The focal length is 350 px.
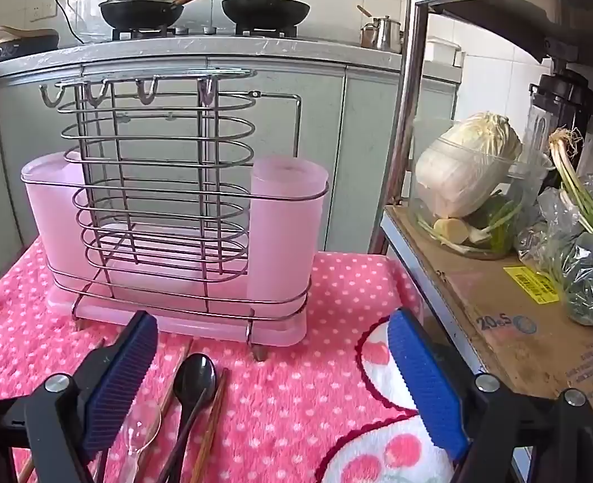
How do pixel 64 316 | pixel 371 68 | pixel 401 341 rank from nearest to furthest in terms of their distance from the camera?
pixel 401 341 < pixel 64 316 < pixel 371 68

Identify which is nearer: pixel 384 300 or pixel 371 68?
pixel 384 300

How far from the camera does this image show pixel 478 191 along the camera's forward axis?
414mm

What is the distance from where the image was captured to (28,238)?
104.3 cm

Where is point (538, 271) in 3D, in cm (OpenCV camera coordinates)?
(34.2, 4.8, 39.8)

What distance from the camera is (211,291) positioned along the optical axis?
326 mm

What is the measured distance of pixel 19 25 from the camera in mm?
1023

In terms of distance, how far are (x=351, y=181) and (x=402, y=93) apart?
569mm

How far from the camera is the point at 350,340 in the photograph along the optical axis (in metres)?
0.335

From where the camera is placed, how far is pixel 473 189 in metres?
0.411

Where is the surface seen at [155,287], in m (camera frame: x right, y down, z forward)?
(-0.138, 0.046, 0.318)

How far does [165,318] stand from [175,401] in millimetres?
78

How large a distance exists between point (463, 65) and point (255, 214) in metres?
1.010

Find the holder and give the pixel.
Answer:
(171, 242)

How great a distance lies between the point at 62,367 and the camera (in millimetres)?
252

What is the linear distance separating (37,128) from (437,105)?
1.298 m

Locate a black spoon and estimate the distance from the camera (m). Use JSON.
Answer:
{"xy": [191, 393], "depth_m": 0.254}

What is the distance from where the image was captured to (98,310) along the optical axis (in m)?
0.286

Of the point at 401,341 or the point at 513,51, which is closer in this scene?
the point at 401,341

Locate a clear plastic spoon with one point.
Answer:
(141, 439)
